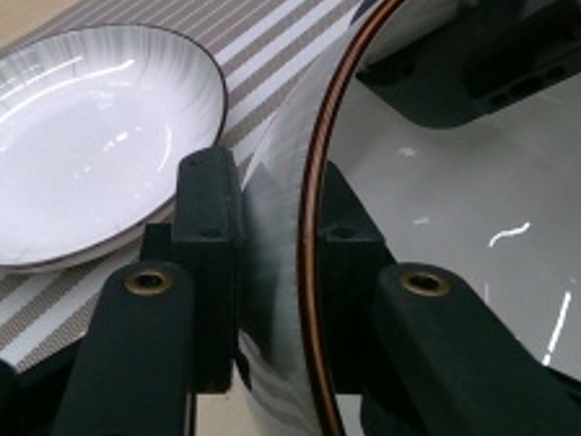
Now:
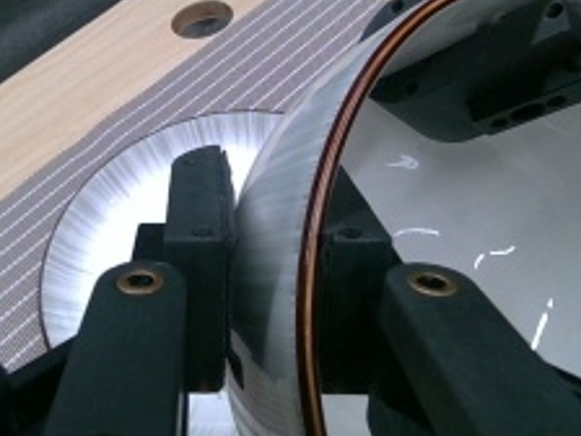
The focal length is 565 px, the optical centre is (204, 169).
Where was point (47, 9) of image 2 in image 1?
hidden
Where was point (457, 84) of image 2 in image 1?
on the gripper
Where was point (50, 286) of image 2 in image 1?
out of view
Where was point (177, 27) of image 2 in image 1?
out of view
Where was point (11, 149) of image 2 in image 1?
out of view
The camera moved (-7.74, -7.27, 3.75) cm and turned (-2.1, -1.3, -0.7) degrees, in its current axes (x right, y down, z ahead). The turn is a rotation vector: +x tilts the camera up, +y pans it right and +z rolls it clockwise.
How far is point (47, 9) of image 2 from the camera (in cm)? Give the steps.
In image 1: hidden, so can't triangulate
Estimated depth ≈ 176.9 cm
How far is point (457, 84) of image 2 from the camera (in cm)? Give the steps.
In image 1: it moves with the camera, so can't triangulate
Estimated depth ≈ 10.3 cm
